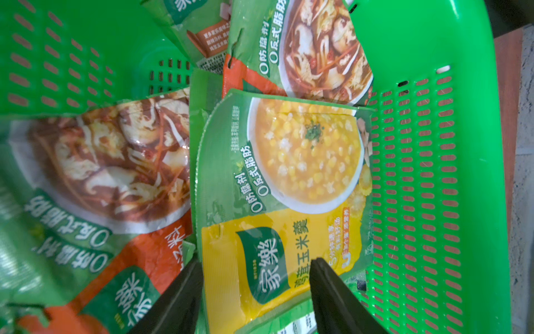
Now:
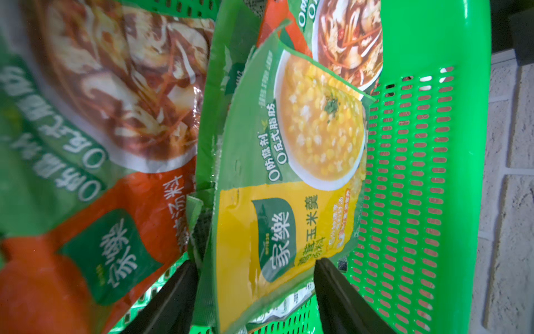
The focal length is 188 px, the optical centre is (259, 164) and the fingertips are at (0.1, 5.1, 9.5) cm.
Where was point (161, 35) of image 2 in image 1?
[150, 115]
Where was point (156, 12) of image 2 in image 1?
[146, 96]
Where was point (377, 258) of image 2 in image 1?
[397, 268]
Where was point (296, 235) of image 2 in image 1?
[285, 259]
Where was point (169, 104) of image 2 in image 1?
[165, 167]
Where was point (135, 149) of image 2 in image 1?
[134, 217]
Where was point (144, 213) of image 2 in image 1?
[152, 264]
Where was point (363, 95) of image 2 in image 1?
[357, 109]
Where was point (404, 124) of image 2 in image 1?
[406, 133]
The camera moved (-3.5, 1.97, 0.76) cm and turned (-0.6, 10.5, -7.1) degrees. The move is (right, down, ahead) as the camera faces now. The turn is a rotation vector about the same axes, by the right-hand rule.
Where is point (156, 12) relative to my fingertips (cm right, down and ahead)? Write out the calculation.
Match in image 1: (146, 96)
Lens distortion: small
Corrected for the turn = (146, 96) rotated by (0.6, -10.5, 7.1) degrees = (104, 66)
Parallax in y = 66 - 12 = 54 px
Pixels from centre = 66 - 164 = -98 px
Depth = (focal length * move down - pixels from centre * move ahead) / parallax = (188 * 1.97 - (-98) * 0.76) / 54 = (370.36 - (-74.48)) / 54 = 444.84 / 54 = 8.2 cm
Right of the camera ≈ -4.5 cm
Down from the camera ≈ -6.2 cm
From the fingertips = (right, down, depth) - fingertips = (-4.5, -6.2, 8.2) - (0.1, 5.1, 9.5) = (-4.6, -11.3, -1.3) cm
Between the fingers? no
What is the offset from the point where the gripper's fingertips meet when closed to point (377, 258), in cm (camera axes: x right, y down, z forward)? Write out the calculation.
Match in image 1: (397, 268)
Lens distortion: small
Corrected for the turn = (397, 268) rotated by (0.6, -10.5, 7.1) degrees = (338, 268)
Parallax in x = 338 - 377 = -39 px
Pixels from centre = 338 - 259 = 79 px
Depth = (focal length * move right - pixels from centre * move ahead) / parallax = (188 * (-3.5) - 79 * 0.76) / (-39) = (-658 - 60.04) / (-39) = -718.04 / (-39) = 18.4 cm
Right of the camera ≈ 11.6 cm
Down from the camera ≈ 8.6 cm
From the fingertips = (right, down, depth) - fingertips = (11.6, 8.6, 18.4) - (0.1, 5.1, 9.5) = (11.5, 3.5, 8.9) cm
Between the fingers? no
